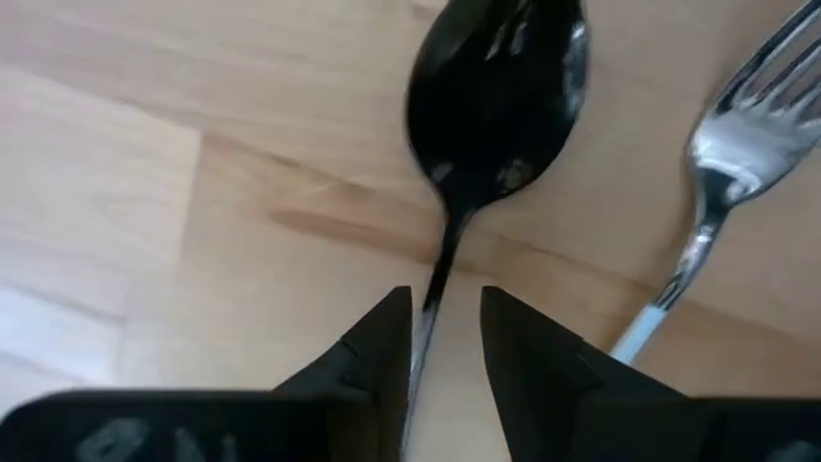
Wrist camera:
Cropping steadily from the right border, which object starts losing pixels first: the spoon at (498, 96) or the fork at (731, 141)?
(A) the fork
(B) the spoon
(A) the fork

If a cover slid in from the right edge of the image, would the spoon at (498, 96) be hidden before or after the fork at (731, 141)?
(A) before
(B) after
(B) after

